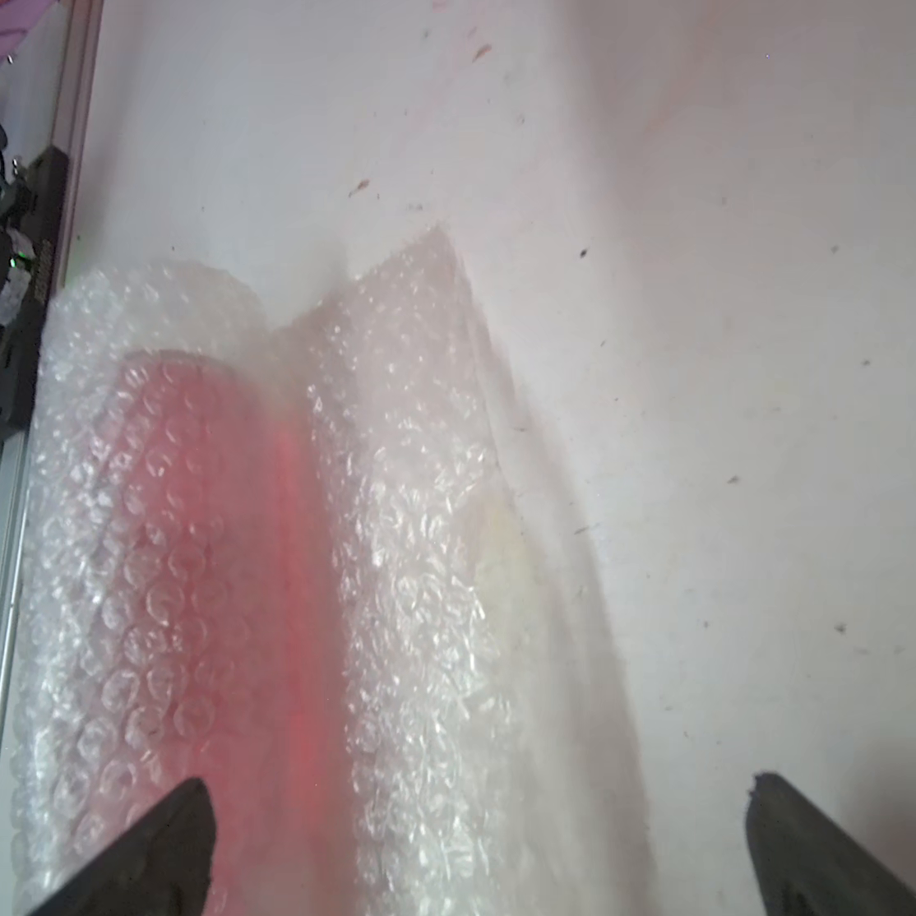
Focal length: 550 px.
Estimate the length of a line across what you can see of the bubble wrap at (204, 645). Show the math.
Physical span ≈ 14.2 cm
Edge pixels: (16, 667), (540, 607)
Apparent span = sqrt((540 - 16)^2 + (667 - 607)^2) = 527 px
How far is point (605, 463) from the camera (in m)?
0.152
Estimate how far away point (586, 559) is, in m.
0.148
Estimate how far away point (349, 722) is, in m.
0.172
